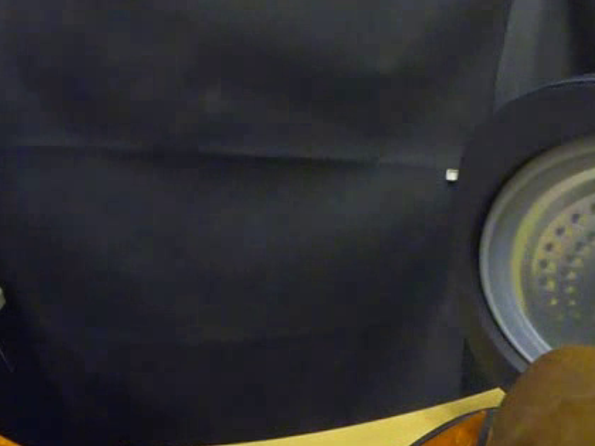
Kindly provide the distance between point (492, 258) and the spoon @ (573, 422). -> About 190 millimetres apart.
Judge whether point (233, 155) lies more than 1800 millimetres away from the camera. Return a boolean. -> False
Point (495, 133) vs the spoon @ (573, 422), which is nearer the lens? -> the spoon @ (573, 422)
